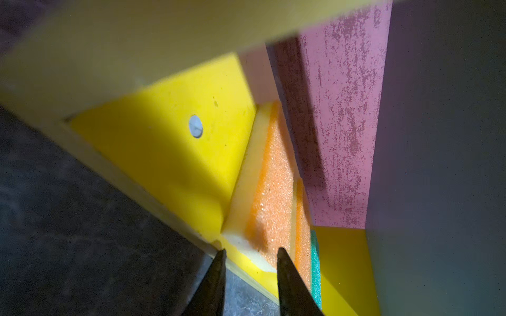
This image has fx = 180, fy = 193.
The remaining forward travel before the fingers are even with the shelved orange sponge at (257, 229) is 0.9 cm.
